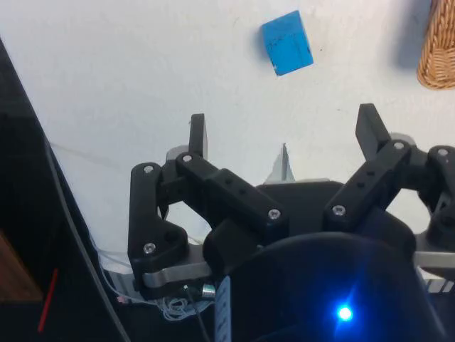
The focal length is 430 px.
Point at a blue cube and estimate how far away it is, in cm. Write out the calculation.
Pixel: (285, 35)
Endpoints: (278, 17), (294, 70)
Size in pixels = √((294 − 278)² + (70 − 17)²) = 55 px
Actual size ≈ 6.8 cm
Depth = focal length × actual size / size in pixels = 430 × 6.8 / 55 = 53.2 cm
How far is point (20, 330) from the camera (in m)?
1.741
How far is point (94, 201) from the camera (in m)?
0.804
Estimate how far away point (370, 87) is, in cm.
62.6
